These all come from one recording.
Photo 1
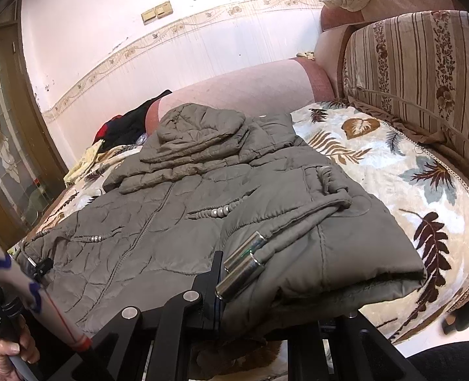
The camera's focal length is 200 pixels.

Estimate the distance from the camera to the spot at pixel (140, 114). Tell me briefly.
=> Close to 34.3 inches.
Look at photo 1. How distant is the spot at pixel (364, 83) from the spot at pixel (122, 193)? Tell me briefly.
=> Around 31.0 inches.
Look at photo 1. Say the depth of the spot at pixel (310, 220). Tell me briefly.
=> Around 3.0 inches.
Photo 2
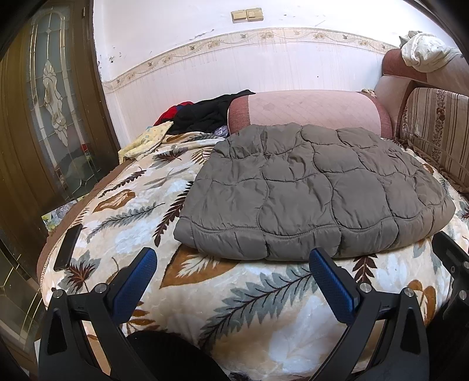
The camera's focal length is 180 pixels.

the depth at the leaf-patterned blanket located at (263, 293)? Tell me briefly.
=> Maybe 8.3 inches.
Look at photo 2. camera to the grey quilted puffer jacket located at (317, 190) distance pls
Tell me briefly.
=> Maybe 9.0 inches.
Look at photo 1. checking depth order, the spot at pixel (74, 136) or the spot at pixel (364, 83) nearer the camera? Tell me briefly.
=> That would be the spot at pixel (364, 83).
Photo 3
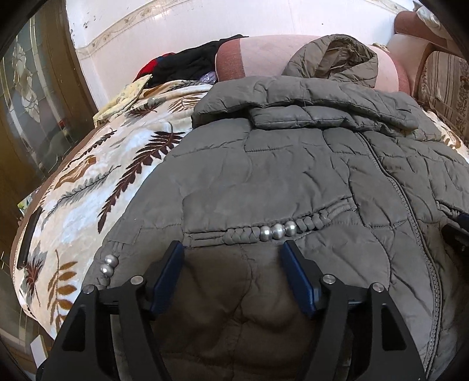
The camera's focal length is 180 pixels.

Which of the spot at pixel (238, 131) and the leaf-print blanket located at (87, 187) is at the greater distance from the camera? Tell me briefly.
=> The leaf-print blanket located at (87, 187) is the farther one.
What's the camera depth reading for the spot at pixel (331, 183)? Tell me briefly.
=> It's roughly 5.3 inches from the lens.
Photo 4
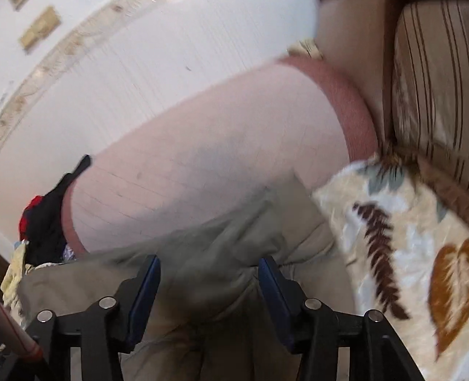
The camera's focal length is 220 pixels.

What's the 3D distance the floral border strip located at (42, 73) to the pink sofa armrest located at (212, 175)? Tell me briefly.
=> Straight line: 25.7 inches.
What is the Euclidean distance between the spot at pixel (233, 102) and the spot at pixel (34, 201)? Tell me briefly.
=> 33.2 inches or so.
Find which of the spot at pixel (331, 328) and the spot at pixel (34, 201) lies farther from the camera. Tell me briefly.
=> The spot at pixel (34, 201), it's more distant.
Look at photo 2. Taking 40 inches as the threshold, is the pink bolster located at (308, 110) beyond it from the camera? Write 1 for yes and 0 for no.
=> 0
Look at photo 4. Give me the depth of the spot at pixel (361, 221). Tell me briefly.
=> Estimated at 11.7 inches.
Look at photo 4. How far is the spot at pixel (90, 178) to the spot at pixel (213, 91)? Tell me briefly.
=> My estimate is 14.6 inches.
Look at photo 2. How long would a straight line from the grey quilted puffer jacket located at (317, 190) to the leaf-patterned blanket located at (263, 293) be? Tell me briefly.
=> It's about 6.1 inches.
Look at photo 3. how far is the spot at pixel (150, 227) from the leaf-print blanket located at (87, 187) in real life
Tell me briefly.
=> Somewhere around 9.5 inches.
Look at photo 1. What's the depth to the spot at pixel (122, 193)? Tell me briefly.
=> 16.5 inches, roughly.
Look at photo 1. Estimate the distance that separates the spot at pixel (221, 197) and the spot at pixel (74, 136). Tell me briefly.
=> Straight line: 55.4 inches.
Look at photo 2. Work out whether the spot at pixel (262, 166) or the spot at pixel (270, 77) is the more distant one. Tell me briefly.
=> I think the spot at pixel (270, 77).
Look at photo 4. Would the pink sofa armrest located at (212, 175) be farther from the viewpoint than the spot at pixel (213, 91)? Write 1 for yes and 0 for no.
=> 0
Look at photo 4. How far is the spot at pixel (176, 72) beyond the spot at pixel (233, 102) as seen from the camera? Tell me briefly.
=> My estimate is 4.7 inches.
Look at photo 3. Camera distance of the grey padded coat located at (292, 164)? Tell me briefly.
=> Looks like 6.3 inches.
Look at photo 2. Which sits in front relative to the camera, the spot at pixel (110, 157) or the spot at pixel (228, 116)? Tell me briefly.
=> It's the spot at pixel (228, 116).
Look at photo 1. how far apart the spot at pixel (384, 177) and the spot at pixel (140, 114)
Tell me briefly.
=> 39.5 inches or so.
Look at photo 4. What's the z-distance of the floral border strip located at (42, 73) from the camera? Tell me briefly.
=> 16.9 inches.
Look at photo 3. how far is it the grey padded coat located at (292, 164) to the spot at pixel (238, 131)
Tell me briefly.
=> It's about 3.7 inches.
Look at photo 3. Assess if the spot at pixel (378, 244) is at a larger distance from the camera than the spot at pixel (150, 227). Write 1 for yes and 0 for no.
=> 0
